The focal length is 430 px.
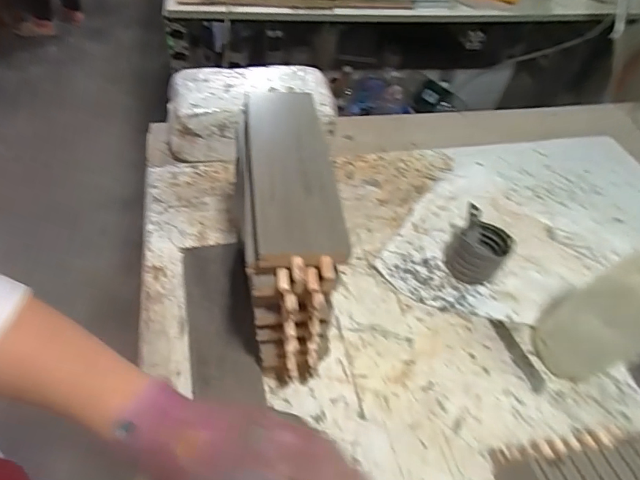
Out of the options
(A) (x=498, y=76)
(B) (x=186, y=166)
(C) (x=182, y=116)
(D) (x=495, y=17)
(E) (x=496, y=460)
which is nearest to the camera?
(E) (x=496, y=460)

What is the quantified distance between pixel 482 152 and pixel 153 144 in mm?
570

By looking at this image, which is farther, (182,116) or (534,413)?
(182,116)

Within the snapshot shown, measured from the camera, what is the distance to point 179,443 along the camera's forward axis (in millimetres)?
283

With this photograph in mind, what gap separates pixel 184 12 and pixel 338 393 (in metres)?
1.14

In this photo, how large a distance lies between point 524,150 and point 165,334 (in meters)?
0.67

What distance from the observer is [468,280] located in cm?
57.1

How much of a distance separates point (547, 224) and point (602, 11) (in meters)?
0.98

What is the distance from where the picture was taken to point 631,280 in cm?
41.2

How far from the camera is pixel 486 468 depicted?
43.2 cm

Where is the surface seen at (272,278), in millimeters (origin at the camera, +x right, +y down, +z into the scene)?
(-36, 28, 317)

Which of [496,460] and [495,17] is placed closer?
[496,460]

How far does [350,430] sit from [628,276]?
0.30 metres

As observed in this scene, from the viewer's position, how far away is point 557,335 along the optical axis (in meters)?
0.49

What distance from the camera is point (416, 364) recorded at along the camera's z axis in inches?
19.31

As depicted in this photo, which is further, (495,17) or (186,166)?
(495,17)

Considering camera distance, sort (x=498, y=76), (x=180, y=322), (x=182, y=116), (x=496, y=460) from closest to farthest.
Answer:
(x=496, y=460) < (x=180, y=322) < (x=182, y=116) < (x=498, y=76)

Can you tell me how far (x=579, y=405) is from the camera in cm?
48.8

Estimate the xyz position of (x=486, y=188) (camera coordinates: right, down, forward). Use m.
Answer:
(0.251, -0.078, 0.674)

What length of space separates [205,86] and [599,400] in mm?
646

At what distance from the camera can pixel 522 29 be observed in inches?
53.08

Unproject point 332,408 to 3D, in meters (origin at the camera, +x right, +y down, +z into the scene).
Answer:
(0.012, 0.174, 0.447)

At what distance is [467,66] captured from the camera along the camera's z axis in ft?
5.53
